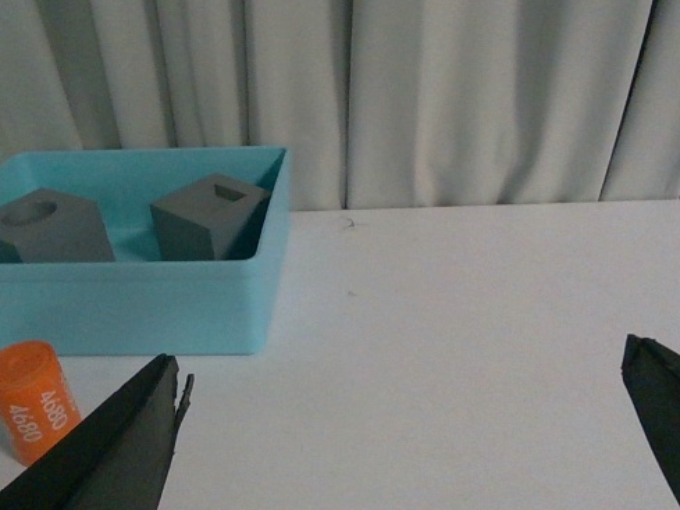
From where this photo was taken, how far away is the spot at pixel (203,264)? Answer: 42.1 centimeters.
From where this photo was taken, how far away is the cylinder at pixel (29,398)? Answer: 35.8 centimeters.
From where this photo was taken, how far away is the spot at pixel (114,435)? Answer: 7.7 centimeters.
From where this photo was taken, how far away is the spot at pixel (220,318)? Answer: 45.7 centimeters.
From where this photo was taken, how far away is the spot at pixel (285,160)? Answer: 59.2 centimeters.
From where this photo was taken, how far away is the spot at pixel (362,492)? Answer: 37.5 centimeters.
